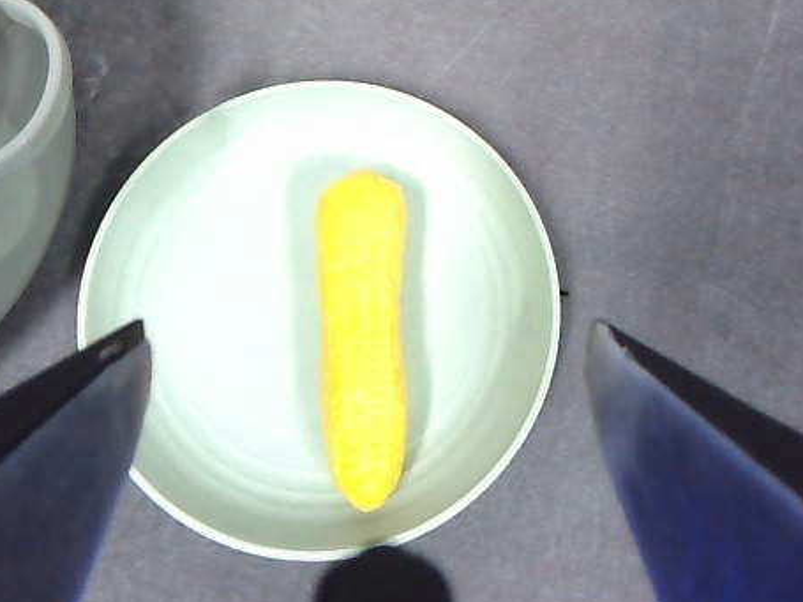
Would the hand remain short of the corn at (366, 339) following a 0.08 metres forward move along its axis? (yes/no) Yes
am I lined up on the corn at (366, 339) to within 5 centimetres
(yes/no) No
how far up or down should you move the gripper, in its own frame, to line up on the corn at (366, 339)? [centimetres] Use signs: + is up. -10
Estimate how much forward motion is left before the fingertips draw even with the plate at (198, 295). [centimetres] 20
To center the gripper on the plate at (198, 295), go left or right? left
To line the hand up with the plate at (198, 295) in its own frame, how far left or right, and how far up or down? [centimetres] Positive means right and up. -8, -10
